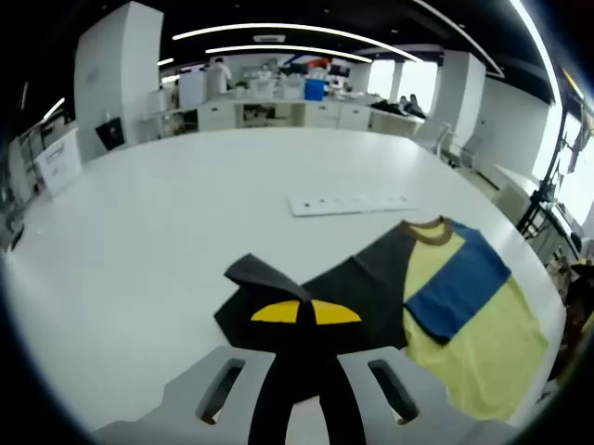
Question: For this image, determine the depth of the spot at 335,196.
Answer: 0.387 metres

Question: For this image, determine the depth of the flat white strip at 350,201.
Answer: 0.378 metres

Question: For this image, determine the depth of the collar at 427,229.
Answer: 0.326 metres

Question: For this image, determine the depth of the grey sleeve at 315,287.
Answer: 0.227 metres

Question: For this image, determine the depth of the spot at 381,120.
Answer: 2.904 metres

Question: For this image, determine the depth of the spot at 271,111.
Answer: 4.023 metres

